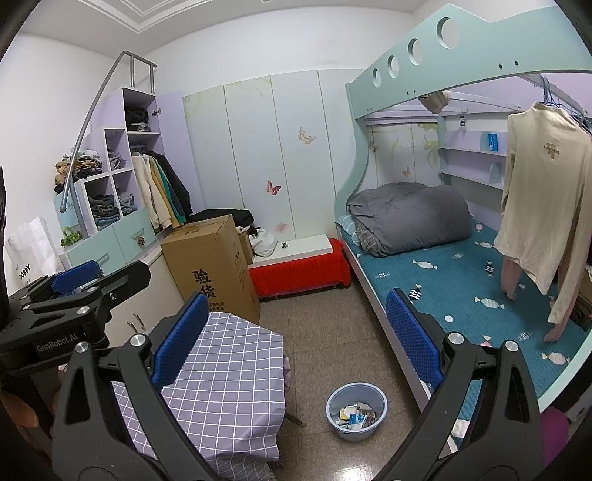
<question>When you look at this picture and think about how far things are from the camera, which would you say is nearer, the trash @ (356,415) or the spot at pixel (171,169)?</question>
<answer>The trash @ (356,415), it seems.</answer>
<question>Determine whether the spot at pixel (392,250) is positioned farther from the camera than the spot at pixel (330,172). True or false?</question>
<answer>false</answer>
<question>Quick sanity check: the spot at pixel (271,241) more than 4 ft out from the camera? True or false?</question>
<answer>true</answer>
